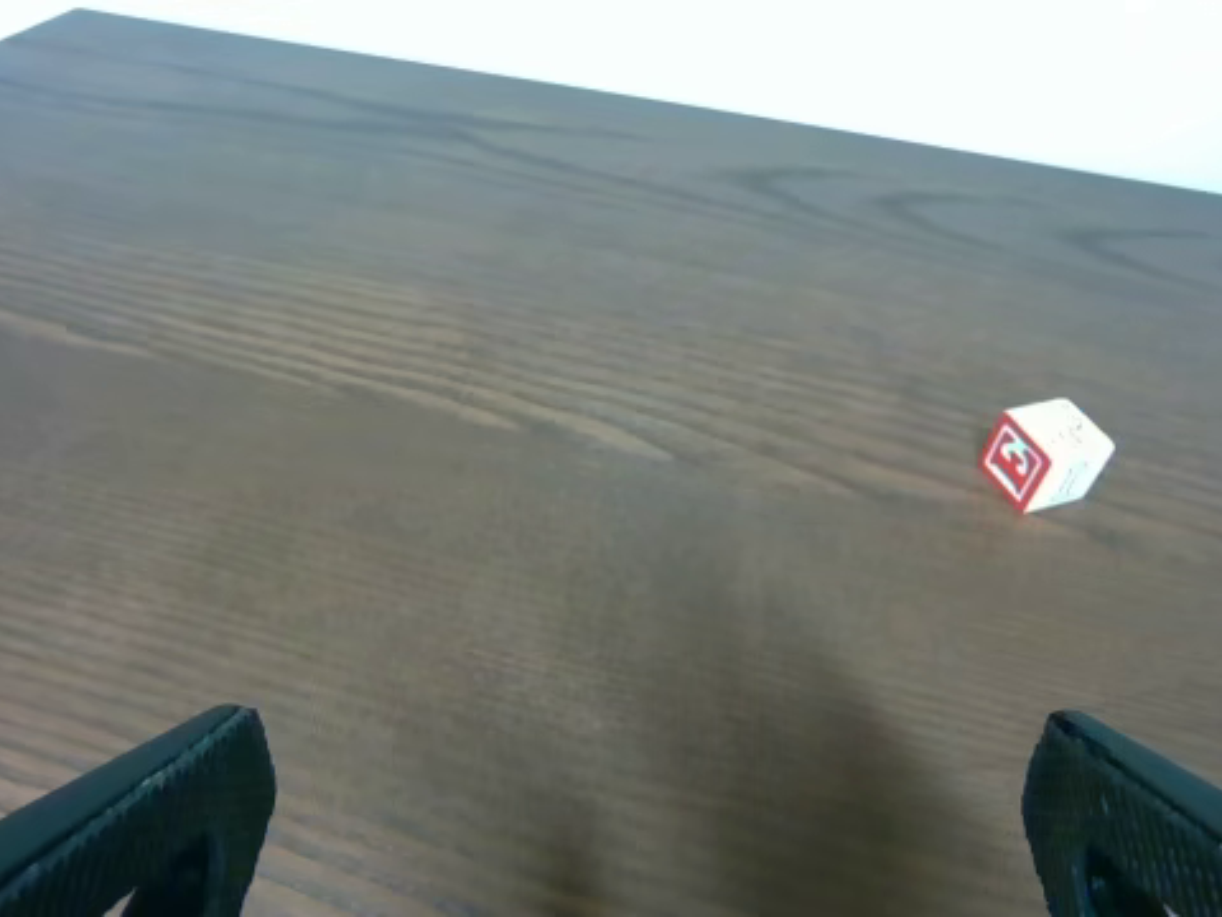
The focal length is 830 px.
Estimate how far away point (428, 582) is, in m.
0.28
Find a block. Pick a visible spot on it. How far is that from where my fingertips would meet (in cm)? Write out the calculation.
Where the fingertips would meet: pixel (633, 753), depth ≈ 9.5 cm
Block: pixel (1047, 454), depth ≈ 30.0 cm
Forward = object depth - fingertip depth = 30.0 - 9.5 = 20.5 cm
Right of the fingertips ≈ 14.9 cm
Down from the fingertips ≈ -3.6 cm
Distance = √(forward² + right² + down²) = √(20.5² + 14.9² + (-3.6)²) = 25.6 cm
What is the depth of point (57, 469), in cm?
29.6
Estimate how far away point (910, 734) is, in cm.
25.0
